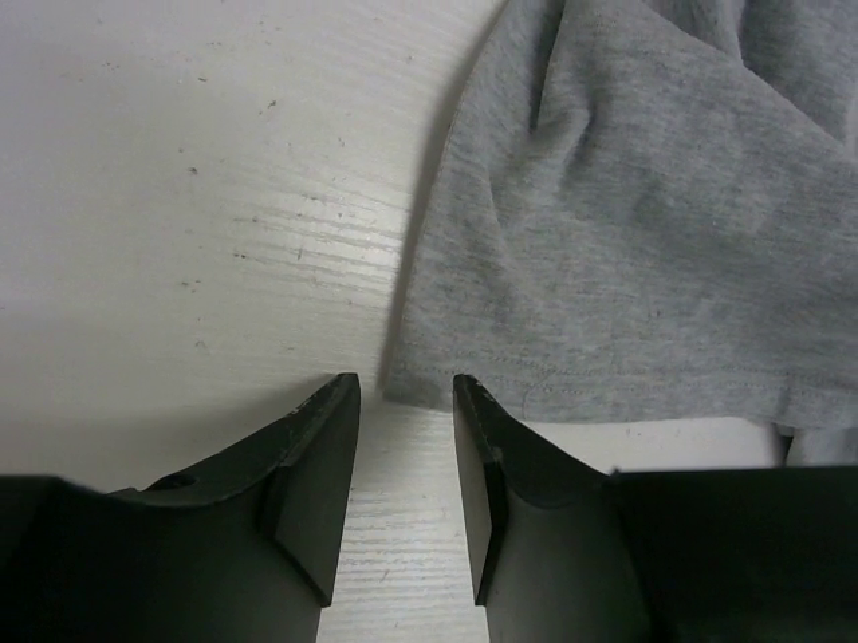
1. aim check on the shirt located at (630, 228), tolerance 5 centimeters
no
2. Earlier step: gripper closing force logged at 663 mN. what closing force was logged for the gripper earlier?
663 mN
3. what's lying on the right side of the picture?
It's a piece of grey fabric with a stitched hem, possibly a shirt.
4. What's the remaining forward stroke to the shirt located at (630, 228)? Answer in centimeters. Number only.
7.0
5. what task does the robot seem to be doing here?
handling cloth, maybe folding it
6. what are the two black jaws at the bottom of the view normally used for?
gripping and holding things
